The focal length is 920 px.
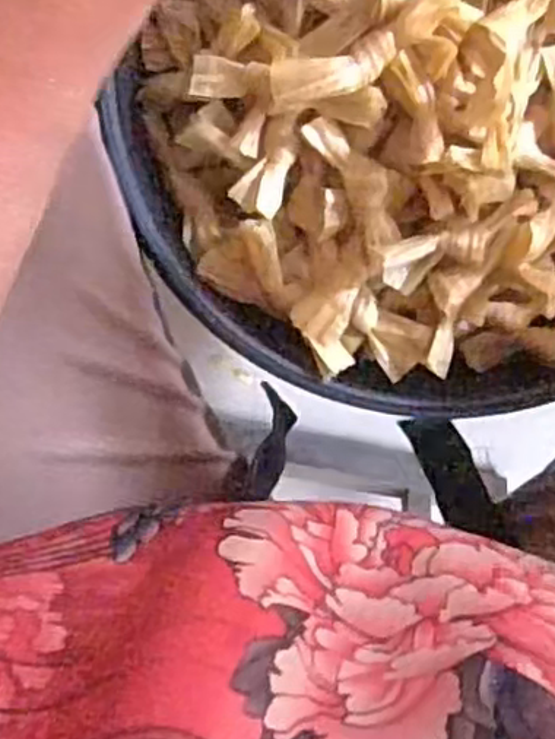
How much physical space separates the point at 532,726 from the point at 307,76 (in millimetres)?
254

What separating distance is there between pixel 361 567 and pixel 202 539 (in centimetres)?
4.6

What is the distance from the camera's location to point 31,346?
0.335 metres

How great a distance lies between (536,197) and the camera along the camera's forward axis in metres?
0.405

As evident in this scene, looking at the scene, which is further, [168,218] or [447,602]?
[168,218]

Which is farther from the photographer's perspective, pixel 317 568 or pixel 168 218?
pixel 168 218

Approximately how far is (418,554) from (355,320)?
6.89 inches

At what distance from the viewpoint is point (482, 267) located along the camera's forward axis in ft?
1.319

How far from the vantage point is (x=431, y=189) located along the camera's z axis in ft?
1.289

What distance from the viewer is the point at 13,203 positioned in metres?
0.236

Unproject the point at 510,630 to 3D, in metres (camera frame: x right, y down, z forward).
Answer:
(0.061, 0.066, 0.244)

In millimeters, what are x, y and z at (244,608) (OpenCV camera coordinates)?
(-7, 57, 237)

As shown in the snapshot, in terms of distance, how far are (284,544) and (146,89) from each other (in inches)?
10.41

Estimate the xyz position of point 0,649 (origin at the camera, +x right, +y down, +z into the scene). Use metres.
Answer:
(-0.062, 0.062, 0.226)

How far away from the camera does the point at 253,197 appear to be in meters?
0.398

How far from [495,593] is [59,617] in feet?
0.368

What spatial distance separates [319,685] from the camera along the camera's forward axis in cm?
24.3

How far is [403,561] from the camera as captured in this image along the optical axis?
0.266 meters

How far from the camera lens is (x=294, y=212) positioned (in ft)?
1.388

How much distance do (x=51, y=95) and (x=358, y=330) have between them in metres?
0.237
